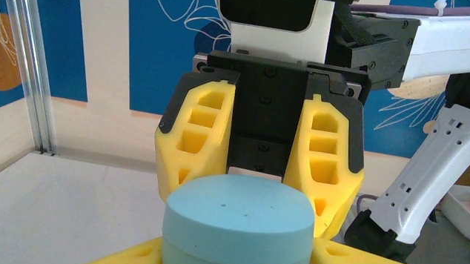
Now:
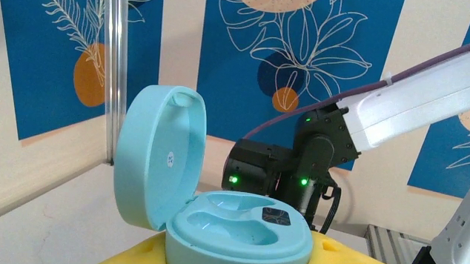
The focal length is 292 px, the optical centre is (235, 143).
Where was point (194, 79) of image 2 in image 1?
[126, 54]
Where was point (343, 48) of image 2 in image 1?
hidden
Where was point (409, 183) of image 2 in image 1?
hidden
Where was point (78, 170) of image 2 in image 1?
[1, 163]
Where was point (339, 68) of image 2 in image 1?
hidden
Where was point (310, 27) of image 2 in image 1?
out of view
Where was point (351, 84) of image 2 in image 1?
hidden
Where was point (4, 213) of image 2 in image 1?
out of view
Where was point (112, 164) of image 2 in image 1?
[42, 151]
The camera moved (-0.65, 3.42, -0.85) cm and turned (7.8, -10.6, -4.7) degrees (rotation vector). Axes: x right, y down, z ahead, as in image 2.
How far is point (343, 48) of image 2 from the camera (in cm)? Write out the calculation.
Same point in image 1: hidden, so can't triangulate
Estimated depth ≈ 62.3 cm
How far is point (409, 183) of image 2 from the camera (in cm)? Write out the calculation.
Same point in image 1: hidden, so can't triangulate
Estimated depth ≈ 66.0 cm
